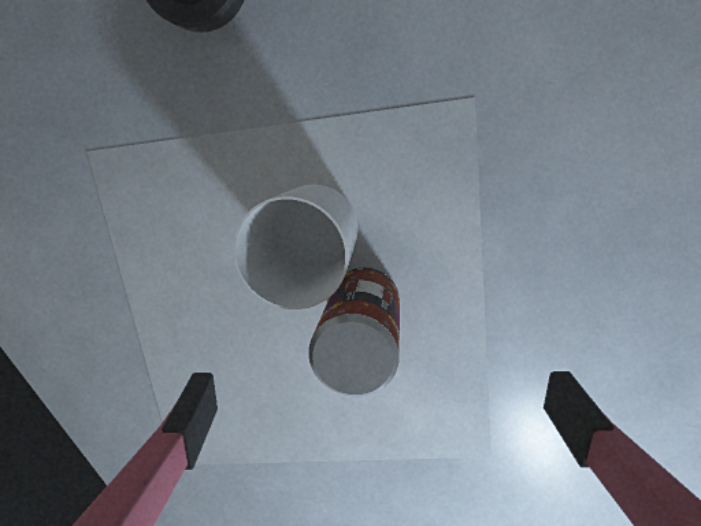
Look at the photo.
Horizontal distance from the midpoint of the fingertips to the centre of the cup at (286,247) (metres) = 0.075 m
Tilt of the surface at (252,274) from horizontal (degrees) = 89°
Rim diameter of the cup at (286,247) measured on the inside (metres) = 0.082 m
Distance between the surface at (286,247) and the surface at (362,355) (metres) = 0.150 m
